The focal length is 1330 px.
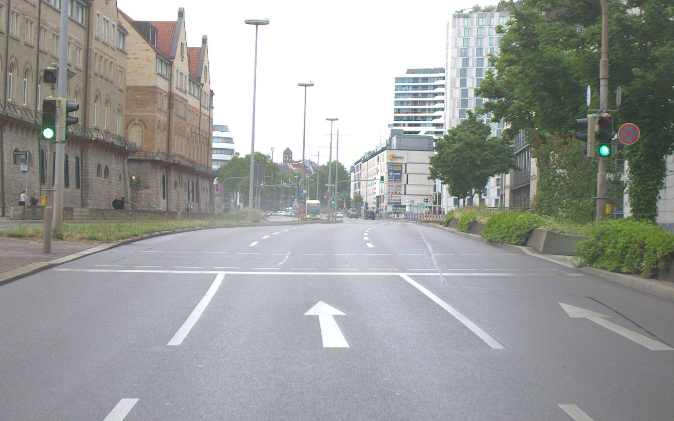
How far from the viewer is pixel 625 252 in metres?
21.2

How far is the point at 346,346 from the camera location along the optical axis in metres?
12.6

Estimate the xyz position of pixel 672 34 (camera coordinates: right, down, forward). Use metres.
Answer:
(8.19, -4.28, 32.48)

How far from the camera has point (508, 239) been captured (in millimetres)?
33950

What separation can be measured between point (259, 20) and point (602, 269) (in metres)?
57.8

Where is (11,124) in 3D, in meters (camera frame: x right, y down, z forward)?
(-19.32, -5.09, 79.17)

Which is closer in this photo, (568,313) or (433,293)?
(568,313)

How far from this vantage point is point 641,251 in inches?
814

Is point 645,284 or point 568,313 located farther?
point 645,284

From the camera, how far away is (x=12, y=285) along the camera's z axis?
18.9 metres

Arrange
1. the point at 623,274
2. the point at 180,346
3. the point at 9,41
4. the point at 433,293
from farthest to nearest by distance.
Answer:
1. the point at 9,41
2. the point at 623,274
3. the point at 433,293
4. the point at 180,346

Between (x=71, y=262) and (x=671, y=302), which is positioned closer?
(x=671, y=302)

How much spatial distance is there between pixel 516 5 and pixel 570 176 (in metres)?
7.64

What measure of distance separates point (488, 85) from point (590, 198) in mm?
17971

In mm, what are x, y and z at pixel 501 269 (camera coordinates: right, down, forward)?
(2939, 1036, 23800)

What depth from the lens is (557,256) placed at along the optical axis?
2750cm

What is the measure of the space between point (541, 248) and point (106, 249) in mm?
9541

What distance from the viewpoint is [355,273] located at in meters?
22.3

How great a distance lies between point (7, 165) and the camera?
78.3 meters

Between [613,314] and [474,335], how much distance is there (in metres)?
3.04

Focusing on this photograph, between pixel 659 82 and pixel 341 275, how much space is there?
45.1ft

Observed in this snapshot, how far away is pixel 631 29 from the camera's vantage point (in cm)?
3225

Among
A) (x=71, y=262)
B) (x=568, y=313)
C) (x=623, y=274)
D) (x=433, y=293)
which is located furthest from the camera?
(x=71, y=262)
